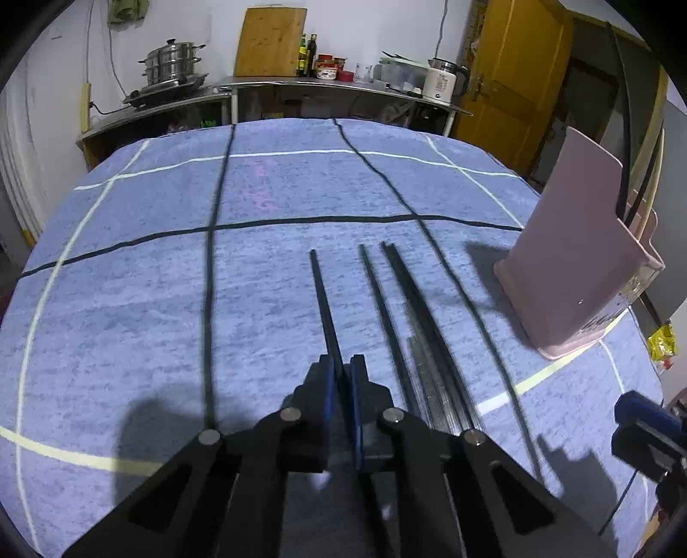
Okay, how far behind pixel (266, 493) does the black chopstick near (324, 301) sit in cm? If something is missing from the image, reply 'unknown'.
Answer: 10
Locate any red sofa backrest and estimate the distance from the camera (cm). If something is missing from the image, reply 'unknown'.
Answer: unknown
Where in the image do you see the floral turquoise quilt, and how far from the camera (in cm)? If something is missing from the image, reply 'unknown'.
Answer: unknown
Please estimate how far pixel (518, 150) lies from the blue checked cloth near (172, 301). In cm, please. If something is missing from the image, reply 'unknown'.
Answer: 204
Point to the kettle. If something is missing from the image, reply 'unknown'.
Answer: (442, 79)
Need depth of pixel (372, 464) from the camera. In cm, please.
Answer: 6
